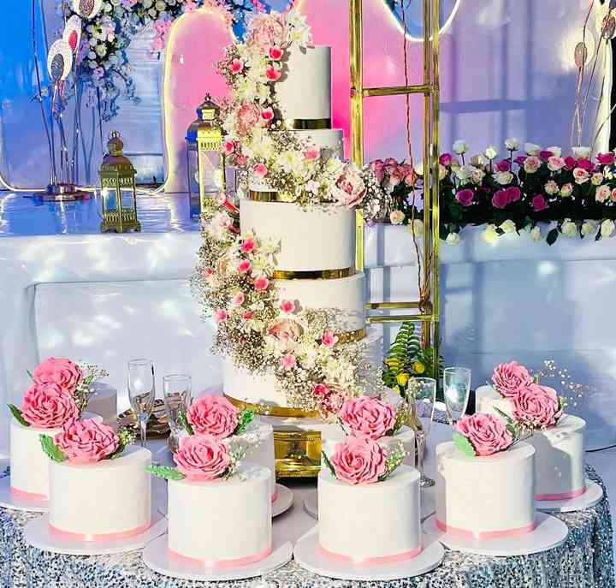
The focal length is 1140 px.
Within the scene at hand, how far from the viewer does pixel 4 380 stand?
4500 mm

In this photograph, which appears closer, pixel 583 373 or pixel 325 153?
pixel 325 153

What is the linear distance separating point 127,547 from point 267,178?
2.82ft

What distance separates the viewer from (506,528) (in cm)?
214

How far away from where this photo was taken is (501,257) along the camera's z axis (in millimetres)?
4766

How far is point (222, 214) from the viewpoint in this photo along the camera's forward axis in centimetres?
263

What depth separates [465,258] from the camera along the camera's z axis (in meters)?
4.71

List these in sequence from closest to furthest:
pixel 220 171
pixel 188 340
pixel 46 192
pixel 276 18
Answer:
1. pixel 276 18
2. pixel 220 171
3. pixel 188 340
4. pixel 46 192

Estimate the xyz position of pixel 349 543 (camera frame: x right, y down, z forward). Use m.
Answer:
(0.07, 0.44, 2.03)

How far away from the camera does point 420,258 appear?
4590mm

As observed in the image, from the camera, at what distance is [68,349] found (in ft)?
15.2

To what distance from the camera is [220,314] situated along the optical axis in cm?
259

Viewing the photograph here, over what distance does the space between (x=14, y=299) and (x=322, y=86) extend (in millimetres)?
2224

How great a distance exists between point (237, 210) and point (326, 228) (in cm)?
27

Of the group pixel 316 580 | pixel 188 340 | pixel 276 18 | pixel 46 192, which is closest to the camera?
pixel 316 580

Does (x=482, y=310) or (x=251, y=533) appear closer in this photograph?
(x=251, y=533)

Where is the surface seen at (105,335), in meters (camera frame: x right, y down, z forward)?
(-0.83, 0.17, 4.65)

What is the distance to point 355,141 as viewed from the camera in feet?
12.6

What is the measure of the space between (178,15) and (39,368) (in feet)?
12.9

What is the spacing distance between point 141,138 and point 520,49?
2125 millimetres

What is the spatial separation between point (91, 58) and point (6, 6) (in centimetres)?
59

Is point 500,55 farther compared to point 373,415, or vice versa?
point 500,55

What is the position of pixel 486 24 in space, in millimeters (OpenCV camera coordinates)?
(966, -1460, 6168)
